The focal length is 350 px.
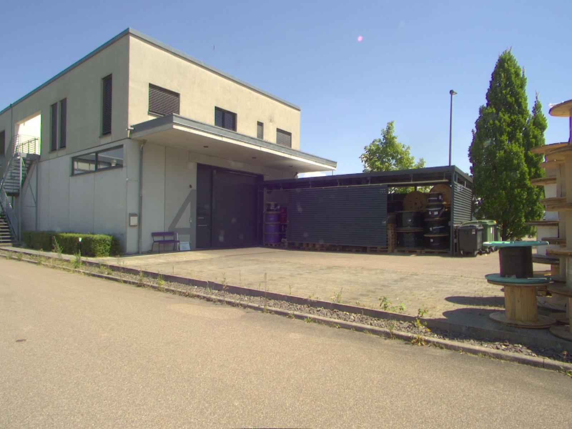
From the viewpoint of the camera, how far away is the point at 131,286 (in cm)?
859

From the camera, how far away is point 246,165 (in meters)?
20.2

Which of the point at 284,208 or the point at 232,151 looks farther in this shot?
the point at 284,208

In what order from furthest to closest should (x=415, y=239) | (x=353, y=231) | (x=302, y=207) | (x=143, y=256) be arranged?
(x=302, y=207) → (x=353, y=231) → (x=415, y=239) → (x=143, y=256)

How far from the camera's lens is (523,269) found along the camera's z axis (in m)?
5.10

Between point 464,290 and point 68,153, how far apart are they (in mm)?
19344

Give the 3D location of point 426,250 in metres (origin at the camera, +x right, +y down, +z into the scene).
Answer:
(6.31, 1.55, 16.10)

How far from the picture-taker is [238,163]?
64.5ft

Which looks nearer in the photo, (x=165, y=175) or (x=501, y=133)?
(x=165, y=175)

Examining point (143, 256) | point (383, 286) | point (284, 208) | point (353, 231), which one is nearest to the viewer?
point (383, 286)

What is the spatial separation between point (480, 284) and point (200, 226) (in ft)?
43.5

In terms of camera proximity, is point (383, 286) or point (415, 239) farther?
point (415, 239)

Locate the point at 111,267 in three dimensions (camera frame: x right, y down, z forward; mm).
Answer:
(-5449, 1586, 10692)

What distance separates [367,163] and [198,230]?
45.2 ft

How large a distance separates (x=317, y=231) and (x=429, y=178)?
5822 mm

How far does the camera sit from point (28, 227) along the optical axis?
2196 cm

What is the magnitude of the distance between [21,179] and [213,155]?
554 inches

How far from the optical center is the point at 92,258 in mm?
12776

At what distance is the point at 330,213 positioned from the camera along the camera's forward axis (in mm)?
17806

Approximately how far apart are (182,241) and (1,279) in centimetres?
785

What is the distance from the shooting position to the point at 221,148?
1622 cm

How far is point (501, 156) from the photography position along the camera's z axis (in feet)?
56.2

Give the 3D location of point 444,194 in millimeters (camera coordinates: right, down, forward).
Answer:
(7125, -873, 16153)
